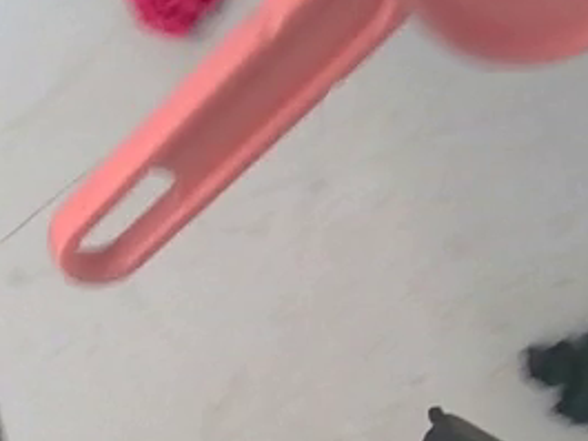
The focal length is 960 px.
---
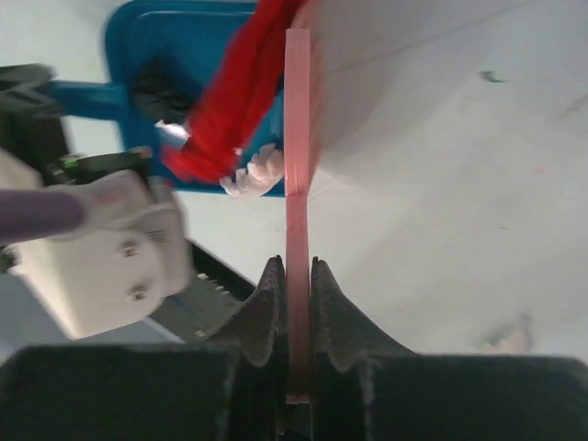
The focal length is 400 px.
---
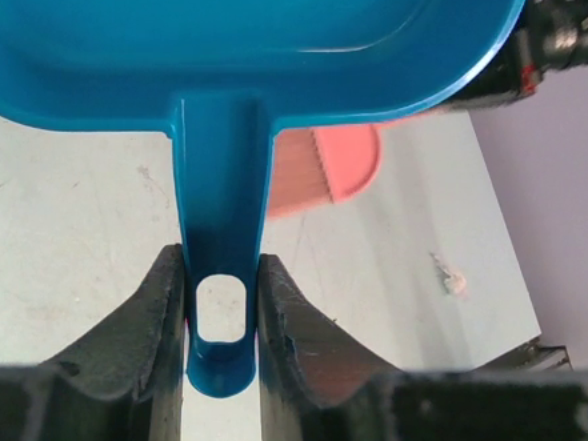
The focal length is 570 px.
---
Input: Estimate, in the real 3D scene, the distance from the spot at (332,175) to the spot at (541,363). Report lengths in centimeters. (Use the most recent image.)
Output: 55.7
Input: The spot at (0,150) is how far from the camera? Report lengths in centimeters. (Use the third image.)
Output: 38.6
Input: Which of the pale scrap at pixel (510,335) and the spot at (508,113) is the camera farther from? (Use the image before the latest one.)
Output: pale scrap at pixel (510,335)
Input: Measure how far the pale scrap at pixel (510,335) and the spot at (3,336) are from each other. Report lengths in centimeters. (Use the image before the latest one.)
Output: 71.2
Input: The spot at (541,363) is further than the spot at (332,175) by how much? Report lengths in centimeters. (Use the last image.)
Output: 39.5
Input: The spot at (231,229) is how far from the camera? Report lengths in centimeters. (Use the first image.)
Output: 37.5
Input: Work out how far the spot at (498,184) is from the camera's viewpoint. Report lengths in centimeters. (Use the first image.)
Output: 37.1
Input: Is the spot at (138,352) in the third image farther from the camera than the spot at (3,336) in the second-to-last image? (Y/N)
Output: N
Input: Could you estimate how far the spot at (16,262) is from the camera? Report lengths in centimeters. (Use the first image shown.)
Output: 37.9
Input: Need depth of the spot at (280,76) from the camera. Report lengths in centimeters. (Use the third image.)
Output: 12.5
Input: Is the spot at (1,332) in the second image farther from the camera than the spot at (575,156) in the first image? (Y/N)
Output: Y
